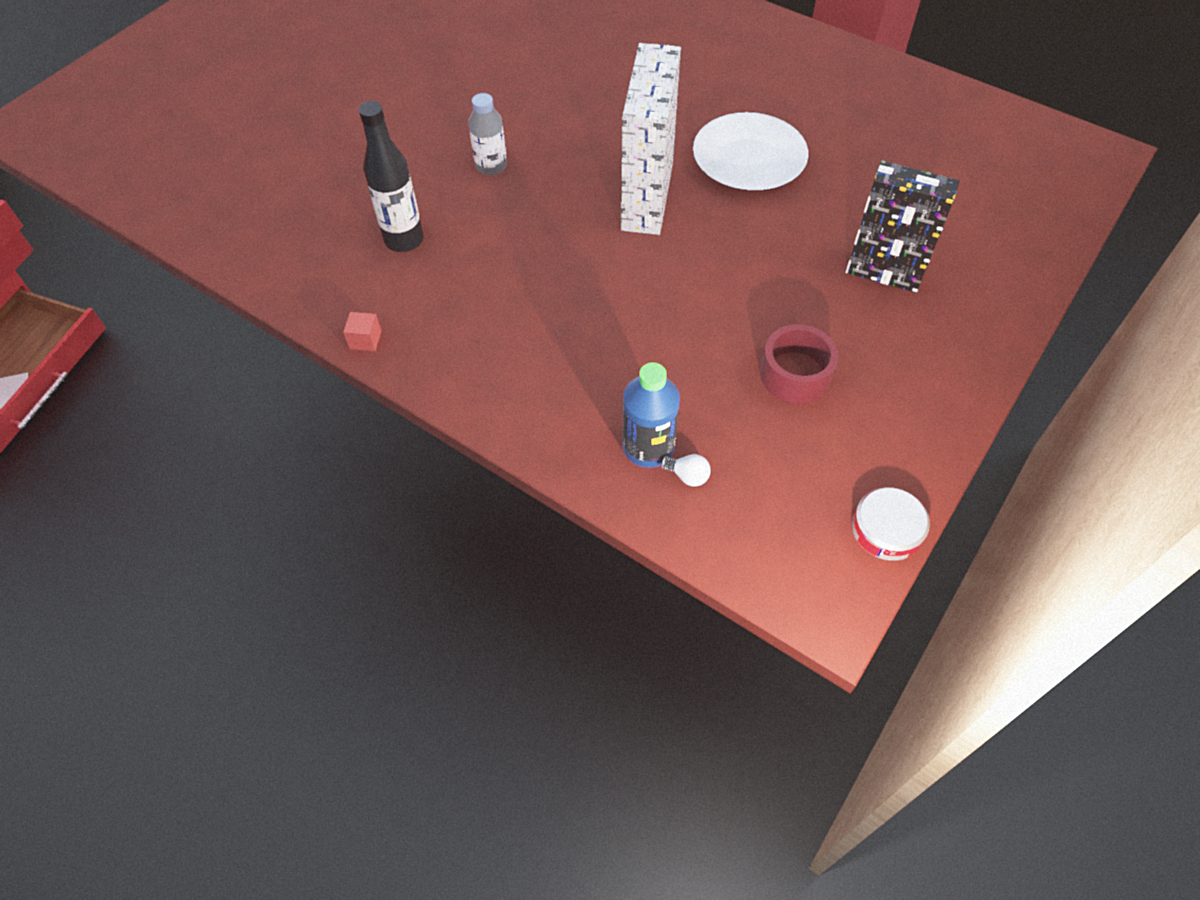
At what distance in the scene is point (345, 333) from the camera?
4.167 feet

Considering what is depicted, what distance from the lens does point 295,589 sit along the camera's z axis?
1986 mm

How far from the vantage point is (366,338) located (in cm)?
127.4

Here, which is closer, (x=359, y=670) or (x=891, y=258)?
(x=891, y=258)

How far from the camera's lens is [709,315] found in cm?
132.4

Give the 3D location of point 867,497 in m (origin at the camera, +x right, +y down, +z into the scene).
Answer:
(0.320, 0.057, 1.125)

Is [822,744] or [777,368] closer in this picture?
[777,368]

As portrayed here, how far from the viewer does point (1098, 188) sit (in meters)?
1.452

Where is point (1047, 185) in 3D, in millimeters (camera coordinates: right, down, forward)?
(694, -410, 1457)

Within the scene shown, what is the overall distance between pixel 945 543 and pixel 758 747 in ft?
2.028

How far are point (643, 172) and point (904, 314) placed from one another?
41.7 centimetres

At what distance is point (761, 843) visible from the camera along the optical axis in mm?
1709

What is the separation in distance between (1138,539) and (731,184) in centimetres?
90.0

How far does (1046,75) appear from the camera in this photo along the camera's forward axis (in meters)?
2.868

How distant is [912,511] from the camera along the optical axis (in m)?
1.115

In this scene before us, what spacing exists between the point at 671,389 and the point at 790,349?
0.844 feet

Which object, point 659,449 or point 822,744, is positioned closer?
point 659,449
